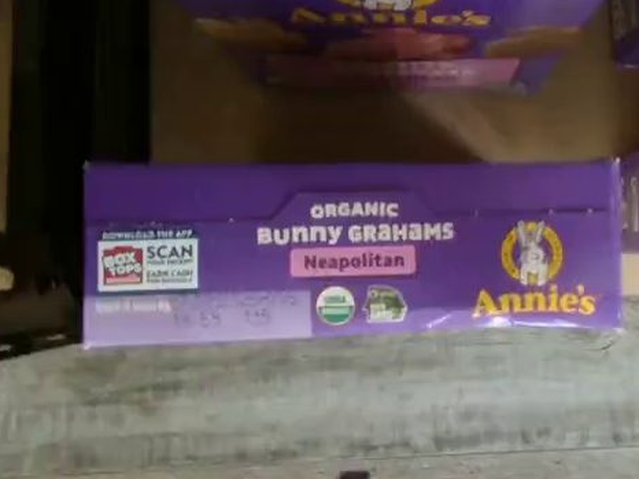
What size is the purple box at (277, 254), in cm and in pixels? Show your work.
Physical span ≈ 13.5 cm
Opposite edges: (87, 256), (621, 251)
Apparent span = √((621 - 87)² + (256 - 251)²) = 534 px
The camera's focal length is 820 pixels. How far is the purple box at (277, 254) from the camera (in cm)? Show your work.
Depth = focal length × physical span / apparent span = 820 × 13.5 / 534 = 20.7 cm
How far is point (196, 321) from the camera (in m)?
0.21
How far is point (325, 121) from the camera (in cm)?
41.1
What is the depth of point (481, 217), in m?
0.21
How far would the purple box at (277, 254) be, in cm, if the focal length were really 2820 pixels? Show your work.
Depth = focal length × physical span / apparent span = 2820 × 13.5 / 534 = 71.3 cm
